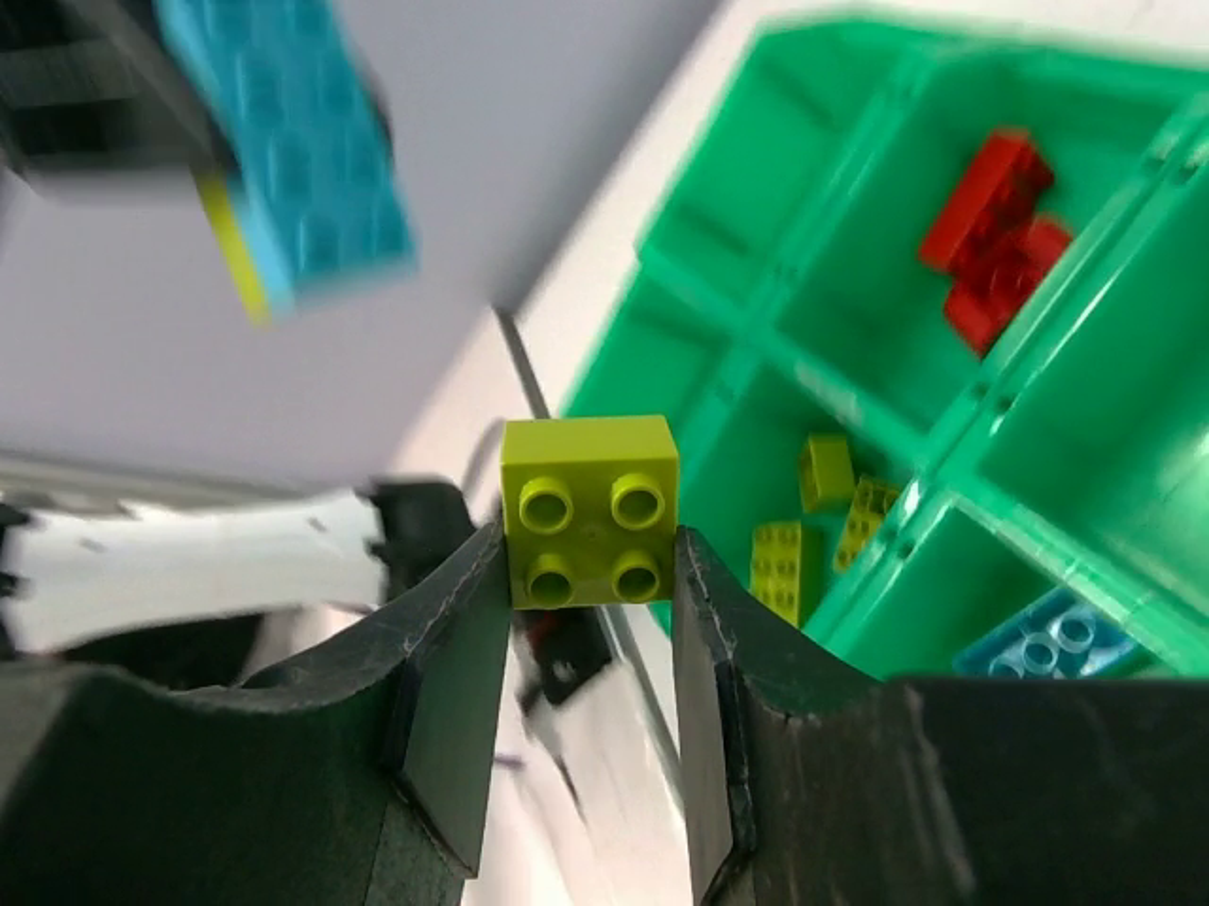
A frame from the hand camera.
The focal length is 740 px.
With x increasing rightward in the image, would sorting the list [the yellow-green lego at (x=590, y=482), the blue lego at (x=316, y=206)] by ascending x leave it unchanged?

no

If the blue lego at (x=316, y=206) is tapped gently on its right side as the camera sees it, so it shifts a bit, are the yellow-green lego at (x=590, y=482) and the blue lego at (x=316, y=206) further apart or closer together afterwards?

further apart

